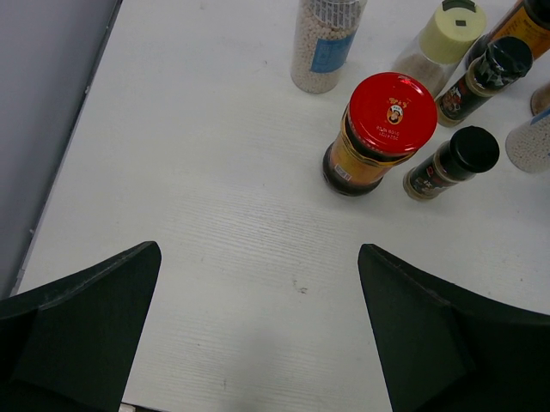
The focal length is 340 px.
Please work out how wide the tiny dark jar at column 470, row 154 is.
Somewhere near 0.035 metres.

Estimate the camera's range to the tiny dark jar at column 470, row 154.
It's 0.268 metres away.

